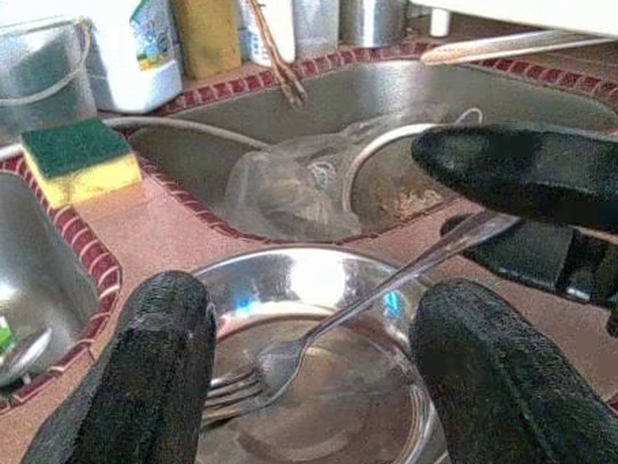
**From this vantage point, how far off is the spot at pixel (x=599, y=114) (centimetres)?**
Approximately 52.8 cm.

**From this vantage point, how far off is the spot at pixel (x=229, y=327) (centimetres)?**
Approximately 24.3 cm.

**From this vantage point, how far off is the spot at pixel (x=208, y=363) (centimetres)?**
Approximately 9.9 cm.

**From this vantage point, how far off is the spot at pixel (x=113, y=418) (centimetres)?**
Approximately 6.2 cm.

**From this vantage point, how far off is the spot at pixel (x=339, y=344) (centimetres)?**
Approximately 24.2 cm.

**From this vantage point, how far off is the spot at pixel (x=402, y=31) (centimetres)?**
Approximately 70.7 cm.

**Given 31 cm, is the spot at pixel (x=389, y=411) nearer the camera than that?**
Yep.

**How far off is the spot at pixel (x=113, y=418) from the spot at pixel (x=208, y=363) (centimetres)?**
Approximately 3.7 cm.

